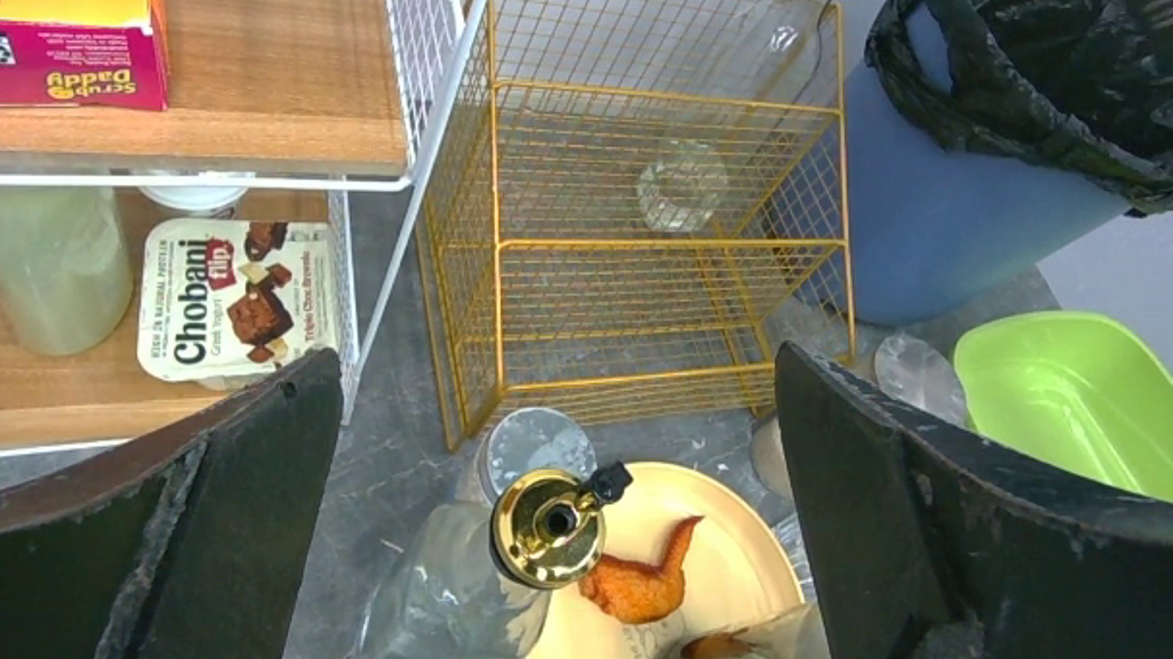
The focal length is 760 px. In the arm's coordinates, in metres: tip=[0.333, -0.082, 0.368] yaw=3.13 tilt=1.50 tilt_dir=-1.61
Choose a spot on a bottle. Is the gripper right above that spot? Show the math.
Bottle: pixel (458, 611)
Spot straight below the gripper: (402, 595)
Gap right in the picture: about 0.018 m
Gap up in the picture: about -0.010 m
Picture right, in the arm's axes = (cos(yaw), sin(yaw)) = (cos(3.13), sin(3.13)) = (-1.000, 0.012)
Picture up, in the arm's axes = (-sin(yaw), cos(yaw)) = (-0.012, -1.000)
Move = gap right * picture right + gap up * picture up = 0.018 * (-1.000, 0.012) + (-0.010) * (-0.012, -1.000) = (-0.018, 0.010) m
New position = tip + move = (0.333, -0.082) + (-0.018, 0.010) = (0.315, -0.072) m
Distance to move = sqrt((-0.018)^2 + 0.010^2) = 0.021 m
Lined up (within 0.02 m)? 0.021 >= 0.02, so no
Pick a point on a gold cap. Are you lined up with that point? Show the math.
Gold cap: pixel (547, 528)
Spot straight below the gripper: (402, 595)
Gap right in the picture: about 0.022 m
Gap up in the picture: about -0.008 m, after correcting for the viewing angle (in raw pixels, the point is above the landing spot)
Picture right, in the arm's axes = (cos(yaw), sin(yaw)) = (cos(3.13), sin(3.13)) = (-1.000, 0.012)
Picture up, in the arm's axes = (-sin(yaw), cos(yaw)) = (-0.012, -1.000)
Move = gap right * picture right + gap up * picture up = 0.022 * (-1.000, 0.012) + (-0.008) * (-0.012, -1.000) = (-0.022, 0.008) m
New position = tip + move = (0.333, -0.082) + (-0.022, 0.008) = (0.311, -0.074) m
Distance to move = sqrt((-0.022)^2 + 0.008^2) = 0.023 m
Lined up (within 0.02 m)? 0.023 >= 0.02, so no
